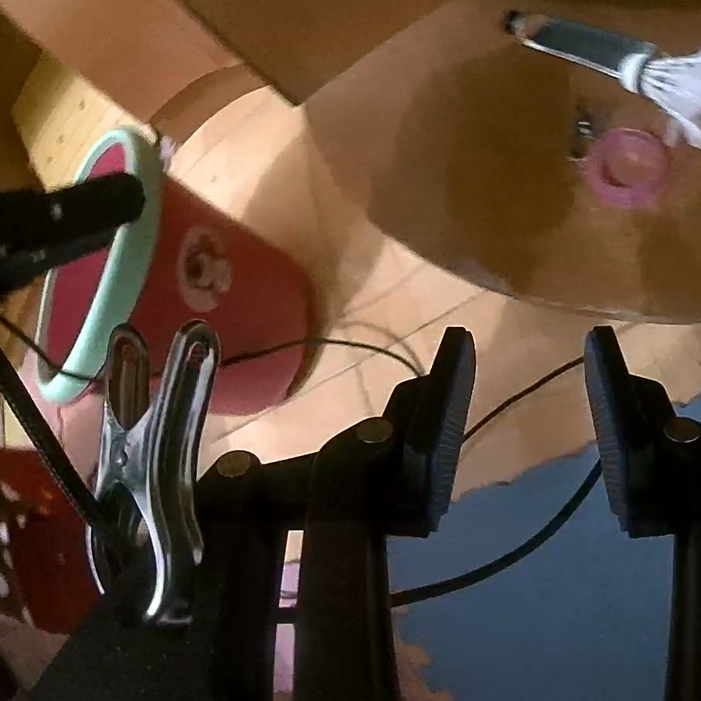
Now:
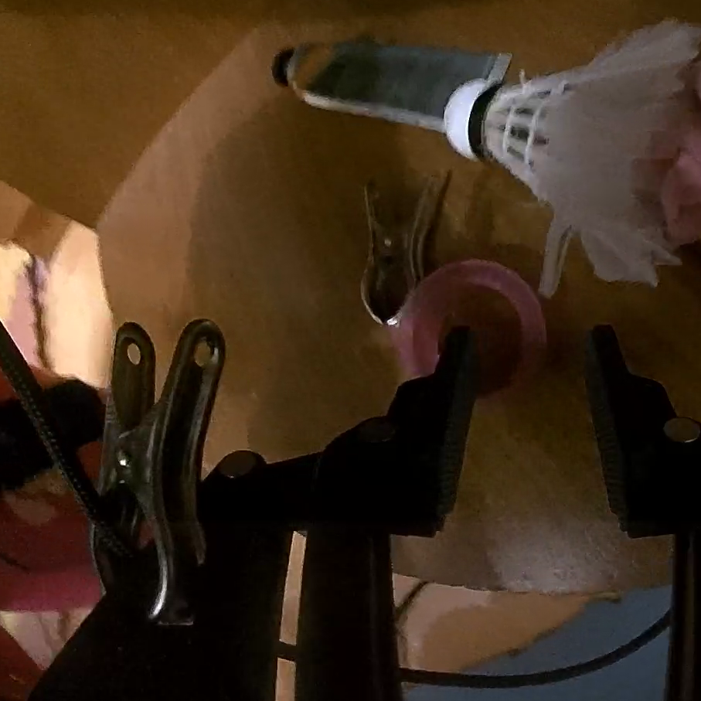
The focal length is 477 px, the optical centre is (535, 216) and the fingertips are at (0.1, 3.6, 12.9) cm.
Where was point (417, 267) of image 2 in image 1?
[598, 135]
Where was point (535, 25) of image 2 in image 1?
[669, 28]
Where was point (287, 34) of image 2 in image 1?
out of view
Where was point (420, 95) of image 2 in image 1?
[604, 55]
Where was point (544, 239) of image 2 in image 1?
[668, 129]
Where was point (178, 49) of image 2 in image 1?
out of view
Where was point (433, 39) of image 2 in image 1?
[608, 24]
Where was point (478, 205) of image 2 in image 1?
[635, 110]
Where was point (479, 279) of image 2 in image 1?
[635, 139]
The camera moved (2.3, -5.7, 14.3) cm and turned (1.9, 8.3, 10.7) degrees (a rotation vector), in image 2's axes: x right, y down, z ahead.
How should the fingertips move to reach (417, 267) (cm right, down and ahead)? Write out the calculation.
Match in image 1: (598, 135)
Lens distortion: small
With the camera's turn undone = (598, 135) rotated by (-1.9, -8.3, -10.7) degrees = (514, 148)
Parallax in y = 148 - 267 = -119 px
Pixels from centre = 148 - 216 = -68 px
Depth = (focal length * move down - pixels from centre * move ahead) / parallax = (477 * (-5.7) - (-68) * 14.3) / (-119) = (-2718.9 - (-972.4)) / (-119) = -1746.5 / (-119) = 14.7 cm
Right of the camera = (x - centre x) * depth / focal length = (417 - 535) * 14.7 / 477 = -3.6 cm
Down from the camera = (y - centre y) * depth / focal length = (267 - 216) * 14.7 / 477 = 1.6 cm
Offset = (right, down, depth) - fingertips = (-3.6, 1.6, 14.7) - (0.1, 3.6, 12.9) = (-3.7, -2.0, 1.8) cm
Between the fingers? no
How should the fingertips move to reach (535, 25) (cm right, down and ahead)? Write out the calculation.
Match in image 1: (669, 28)
Lens distortion: too large to triangulate
Depth by eye ~ 18.0 cm
Right of the camera ~ 0.0 cm
Down from the camera ~ -7.6 cm
Offset = (right, down, depth) - fingertips = (0.0, -7.6, 18.0) - (0.1, 3.6, 12.9) = (-0.1, -11.2, 5.1) cm
Between the fingers? no
